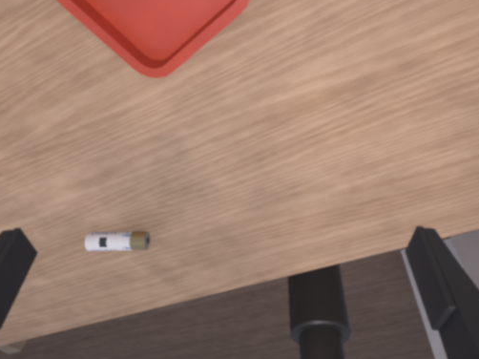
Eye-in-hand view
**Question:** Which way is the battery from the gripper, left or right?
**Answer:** Left, judging by the image.

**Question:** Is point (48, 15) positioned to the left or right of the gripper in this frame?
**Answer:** For point (48, 15), it's left.

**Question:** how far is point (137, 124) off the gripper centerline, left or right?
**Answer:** It's 0.094 metres left.

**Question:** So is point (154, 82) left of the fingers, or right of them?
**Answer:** Left, I think.

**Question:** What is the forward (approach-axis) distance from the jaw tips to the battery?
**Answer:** 0.187 metres from the fingertips.

